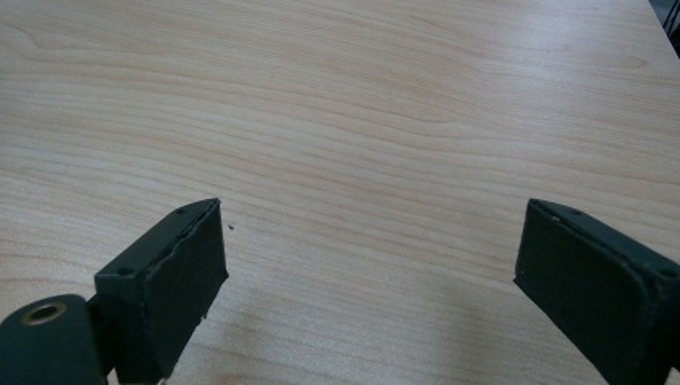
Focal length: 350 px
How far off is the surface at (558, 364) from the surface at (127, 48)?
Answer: 24.0 centimeters
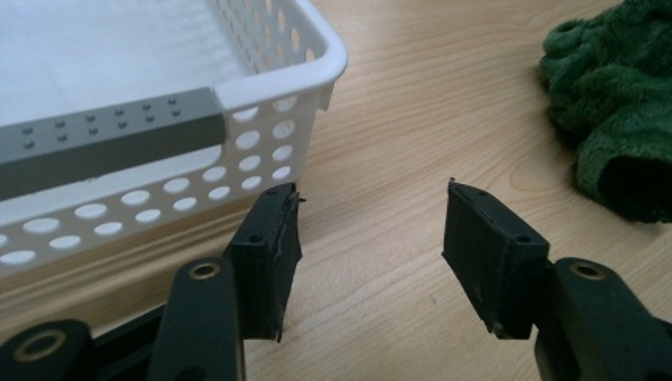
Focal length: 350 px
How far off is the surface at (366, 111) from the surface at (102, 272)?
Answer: 15.6 centimeters
